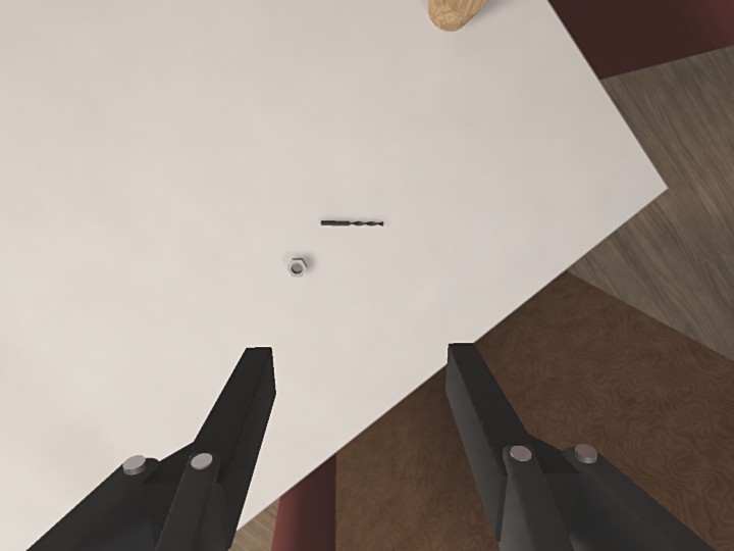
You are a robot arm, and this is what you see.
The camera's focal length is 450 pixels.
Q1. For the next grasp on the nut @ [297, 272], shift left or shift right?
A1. left

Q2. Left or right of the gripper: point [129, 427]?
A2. left

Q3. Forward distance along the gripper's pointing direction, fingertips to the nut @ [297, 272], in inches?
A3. 10.2 in

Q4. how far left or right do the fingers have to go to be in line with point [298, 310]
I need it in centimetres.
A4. 5.9 cm left

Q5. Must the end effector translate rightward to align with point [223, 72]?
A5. nope

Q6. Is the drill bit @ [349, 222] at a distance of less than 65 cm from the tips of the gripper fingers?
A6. yep

